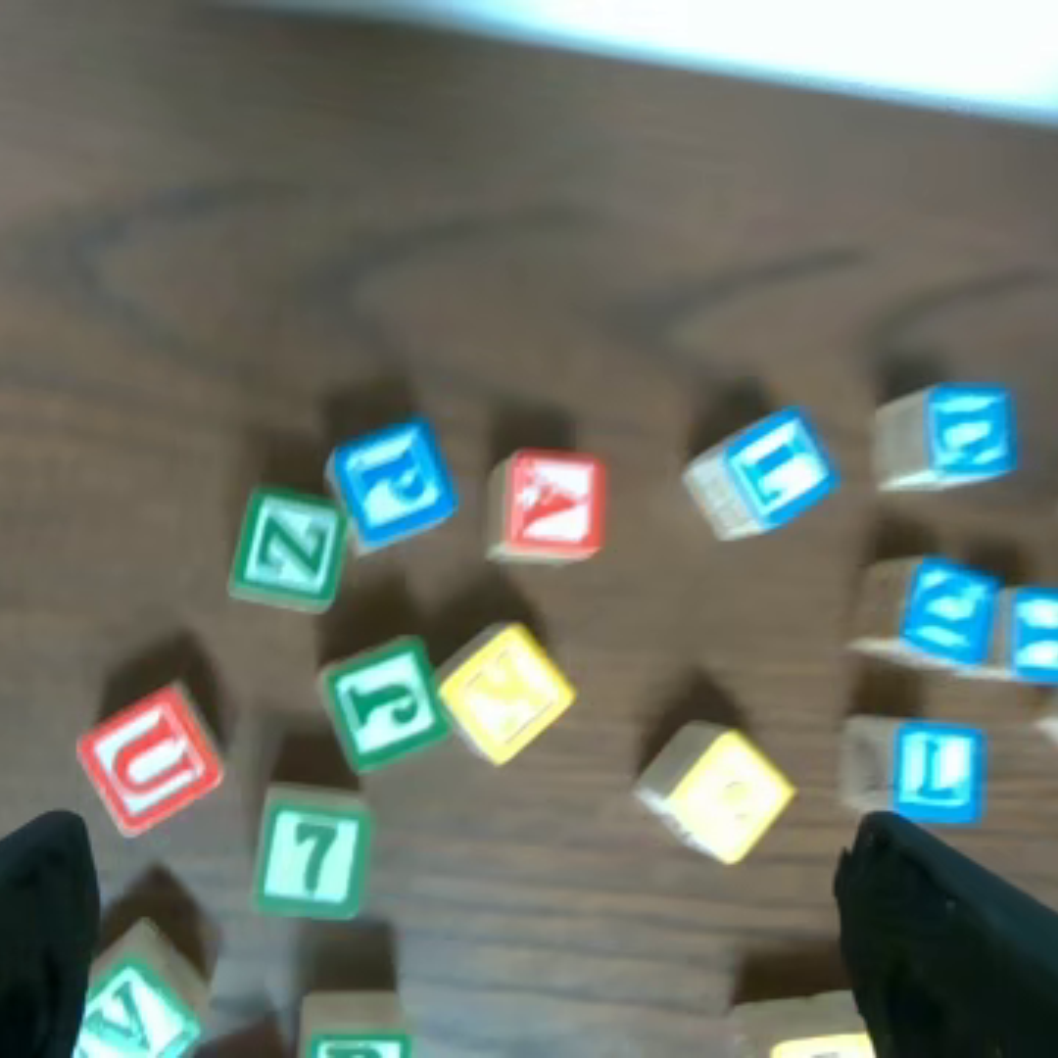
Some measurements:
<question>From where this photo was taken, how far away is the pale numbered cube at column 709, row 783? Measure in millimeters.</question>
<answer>I'd say 294 mm.</answer>
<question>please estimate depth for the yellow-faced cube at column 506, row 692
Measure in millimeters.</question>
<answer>Around 285 mm.</answer>
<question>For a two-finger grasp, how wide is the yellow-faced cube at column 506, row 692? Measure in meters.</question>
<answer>Around 0.033 m, I'd say.</answer>
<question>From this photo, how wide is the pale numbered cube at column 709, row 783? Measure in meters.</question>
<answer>Around 0.039 m, I'd say.</answer>
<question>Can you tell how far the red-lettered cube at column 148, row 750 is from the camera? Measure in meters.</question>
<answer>Somewhere near 0.263 m.</answer>
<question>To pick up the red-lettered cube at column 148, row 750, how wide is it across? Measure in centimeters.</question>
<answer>3.3 cm wide.</answer>
